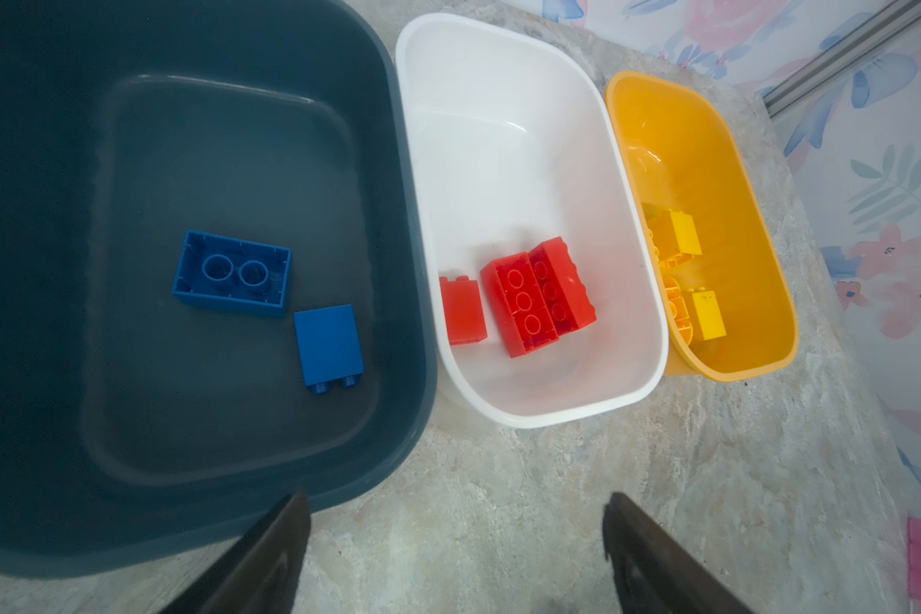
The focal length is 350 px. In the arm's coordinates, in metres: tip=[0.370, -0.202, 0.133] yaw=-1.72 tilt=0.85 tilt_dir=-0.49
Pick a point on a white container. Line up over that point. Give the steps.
White container: at (520, 175)
Where the gripper would land: (378, 474)
Error right in the picture ≈ 0.105 m
Error up in the picture ≈ 0.216 m
Picture right, in the arm's axes = (cos(yaw), sin(yaw)) = (cos(-1.72), sin(-1.72)) = (-0.149, -0.989)
Picture up, in the arm's axes = (-sin(yaw), cos(yaw)) = (0.989, -0.149)
Move = error right × picture right + error up × picture up = 0.105 × (-0.149, -0.989) + 0.216 × (0.989, -0.149) = (0.198, -0.136) m
Target = tip + move = (0.370, -0.202) + (0.198, -0.136) = (0.568, -0.338) m
Length of the move = √(0.198² + (-0.136)²) = 0.240 m
Already lined up (within 0.02 m)? 0.240 ≥ 0.02, so no
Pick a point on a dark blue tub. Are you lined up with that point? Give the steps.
Dark blue tub: at (161, 118)
Where the gripper would land: (378, 474)
Error right in the picture ≈ -0.137 m
Error up in the picture ≈ 0.182 m
Picture right, in the arm's axes = (cos(yaw), sin(yaw)) = (cos(-1.72), sin(-1.72)) = (-0.149, -0.989)
Picture up, in the arm's axes = (-sin(yaw), cos(yaw)) = (0.989, -0.149)
Move = error right × picture right + error up × picture up = -0.137 × (-0.149, -0.989) + 0.182 × (0.989, -0.149) = (0.200, 0.108) m
Target = tip + move = (0.370, -0.202) + (0.200, 0.108) = (0.570, -0.094) m
Length of the move = √(0.200² + 0.108²) = 0.227 m
Lined up (within 0.02 m)? 0.227 ≥ 0.02, so no
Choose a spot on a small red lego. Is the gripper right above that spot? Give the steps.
Small red lego: at (523, 318)
Where the gripper would land: (378, 474)
Error right in the picture ≈ 0.090 m
Error up in the picture ≈ 0.090 m
Picture right, in the arm's axes = (cos(yaw), sin(yaw)) = (cos(-1.72), sin(-1.72)) = (-0.149, -0.989)
Picture up, in the arm's axes = (-sin(yaw), cos(yaw)) = (0.989, -0.149)
Move = error right × picture right + error up × picture up = 0.090 × (-0.149, -0.989) + 0.090 × (0.989, -0.149) = (0.076, -0.102) m
Target = tip + move = (0.370, -0.202) + (0.076, -0.102) = (0.446, -0.304) m
Length of the move = √(0.076² + (-0.102)²) = 0.127 m
Lined up (within 0.02 m)? 0.127 ≥ 0.02, so no
